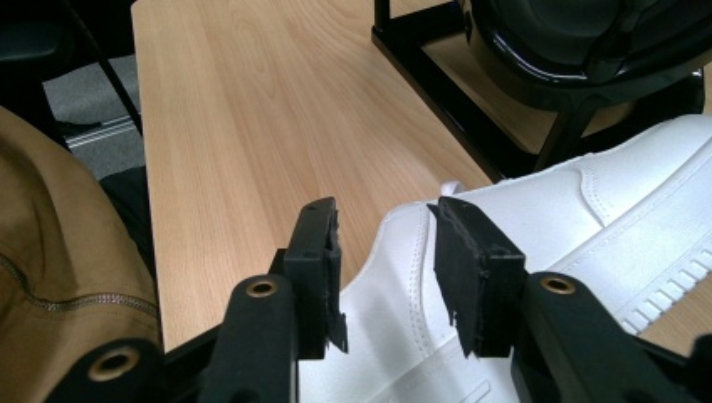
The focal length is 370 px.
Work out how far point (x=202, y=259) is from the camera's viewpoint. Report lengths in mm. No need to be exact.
around 254 millimeters
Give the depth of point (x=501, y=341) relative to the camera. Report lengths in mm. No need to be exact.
around 76 millimeters
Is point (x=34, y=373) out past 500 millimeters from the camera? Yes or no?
no
